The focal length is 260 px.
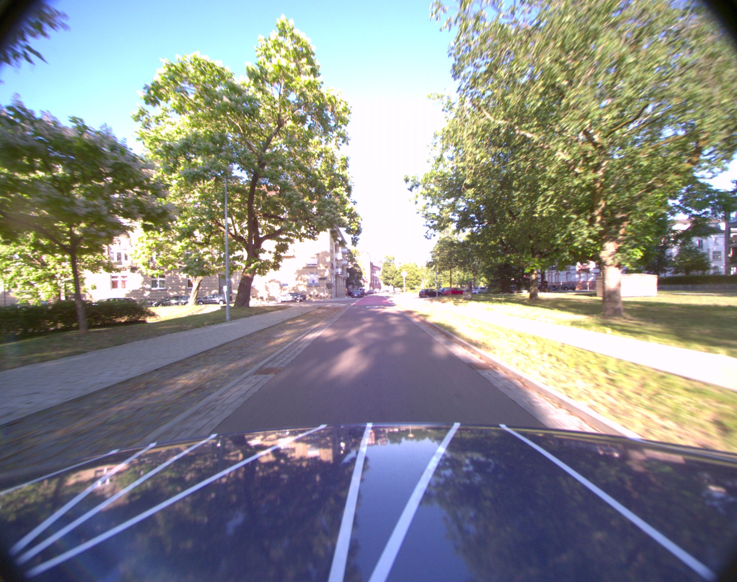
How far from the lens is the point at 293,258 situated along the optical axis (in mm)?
43515

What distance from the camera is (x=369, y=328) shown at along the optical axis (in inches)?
422

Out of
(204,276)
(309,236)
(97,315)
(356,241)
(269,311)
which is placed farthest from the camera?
(309,236)

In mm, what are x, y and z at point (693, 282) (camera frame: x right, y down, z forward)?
(46403, -1637, 37170)

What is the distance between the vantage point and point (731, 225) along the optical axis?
37.1 m

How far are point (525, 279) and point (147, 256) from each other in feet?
128

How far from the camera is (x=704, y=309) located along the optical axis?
10.3m

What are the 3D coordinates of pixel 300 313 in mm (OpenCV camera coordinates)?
(-4696, 1338, 17518)

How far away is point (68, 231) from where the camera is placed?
739 cm

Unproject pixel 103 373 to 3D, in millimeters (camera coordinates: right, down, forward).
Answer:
(-5486, 1647, 5331)

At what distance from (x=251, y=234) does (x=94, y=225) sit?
38.1ft

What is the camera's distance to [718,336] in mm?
5966

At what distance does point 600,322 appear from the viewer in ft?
27.6

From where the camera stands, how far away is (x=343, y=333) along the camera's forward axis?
9.97 metres

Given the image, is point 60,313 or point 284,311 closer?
point 60,313

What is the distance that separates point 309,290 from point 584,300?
36.1m

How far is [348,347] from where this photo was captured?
761 centimetres

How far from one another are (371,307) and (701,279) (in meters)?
48.8

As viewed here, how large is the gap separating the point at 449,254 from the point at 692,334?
70.0 ft

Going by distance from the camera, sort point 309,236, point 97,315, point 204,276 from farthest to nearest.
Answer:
point 309,236 → point 204,276 → point 97,315

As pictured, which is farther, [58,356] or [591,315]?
[591,315]

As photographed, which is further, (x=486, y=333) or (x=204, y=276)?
(x=204, y=276)

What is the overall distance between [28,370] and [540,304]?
20877 mm
